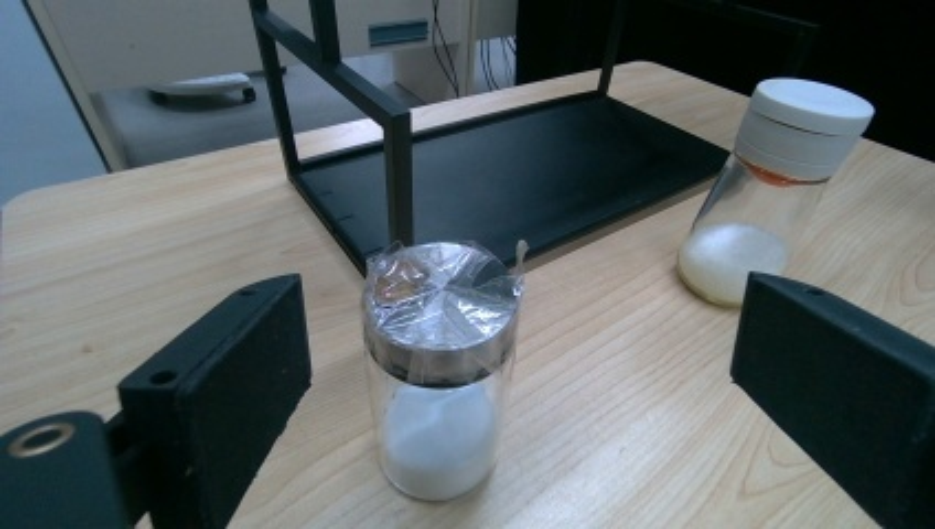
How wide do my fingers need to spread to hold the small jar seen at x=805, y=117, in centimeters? 5.7
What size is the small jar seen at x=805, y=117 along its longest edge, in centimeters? 14.0
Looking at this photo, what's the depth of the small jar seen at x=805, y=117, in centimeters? 24.4
